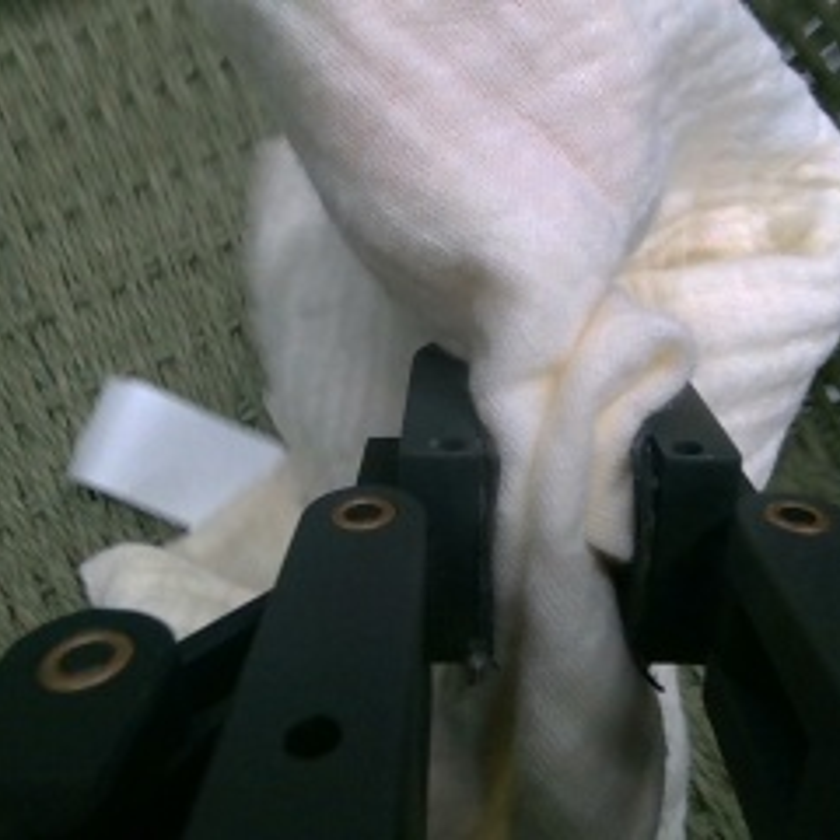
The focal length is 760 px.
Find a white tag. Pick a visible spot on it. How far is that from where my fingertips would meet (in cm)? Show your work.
Where the fingertips would meet: at (554, 433), depth ≈ 11.2 cm
White tag: at (166, 456), depth ≈ 20.4 cm
Ahead = object depth - fingertip depth = 20.4 - 11.2 = 9.2 cm
Right of the fingertips ≈ -9.6 cm
Down from the fingertips ≈ 0.8 cm
Total distance = √(ahead² + right² + down²) = √(9.2² + (-9.6)² + 0.8²) = 13.3 cm
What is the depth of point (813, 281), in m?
0.11
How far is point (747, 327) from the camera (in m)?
0.11
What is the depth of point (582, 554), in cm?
8.9
